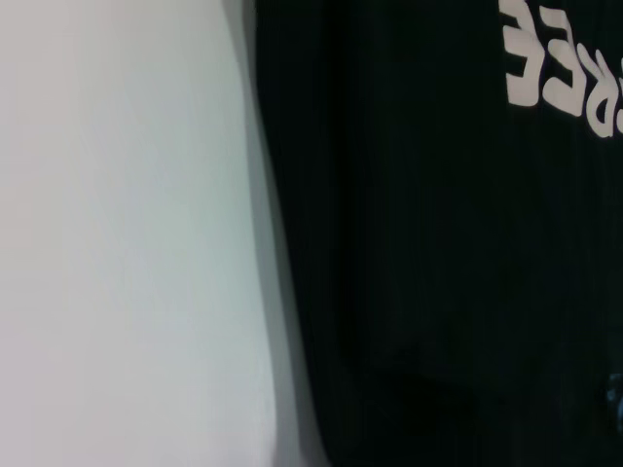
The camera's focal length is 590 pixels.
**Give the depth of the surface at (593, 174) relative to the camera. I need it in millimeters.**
Approximately 300mm.

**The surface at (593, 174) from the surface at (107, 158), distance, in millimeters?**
247mm

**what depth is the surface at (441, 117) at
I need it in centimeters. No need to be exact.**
22cm from the camera.

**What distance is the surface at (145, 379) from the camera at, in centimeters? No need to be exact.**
Approximately 14cm.

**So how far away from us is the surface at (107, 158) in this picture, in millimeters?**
Around 146mm.

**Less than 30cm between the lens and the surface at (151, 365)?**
yes

